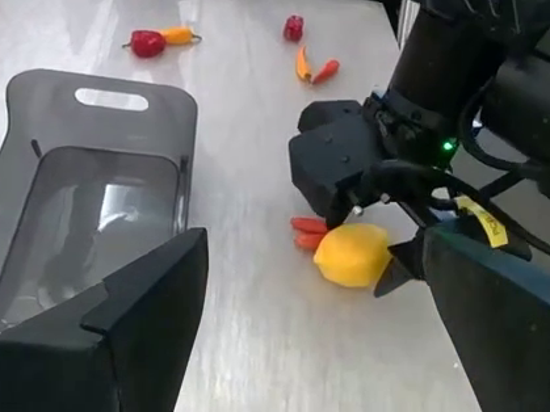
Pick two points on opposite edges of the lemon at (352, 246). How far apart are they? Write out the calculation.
True size ≈ 4.9 cm
Opposite edges: (352, 225), (352, 286)
Size in the image = 286 − 225 = 61 px
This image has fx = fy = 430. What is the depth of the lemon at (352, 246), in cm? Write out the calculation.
Depth = focal length × true size / size in the image = 430 × 4.9 / 61 = 34.5 cm
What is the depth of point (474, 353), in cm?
8.6
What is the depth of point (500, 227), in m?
0.259
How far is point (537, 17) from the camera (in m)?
0.191
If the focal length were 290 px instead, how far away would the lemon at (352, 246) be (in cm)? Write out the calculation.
Depth = focal length × true size / size in the image = 290 × 4.9 / 61 = 23.3 cm
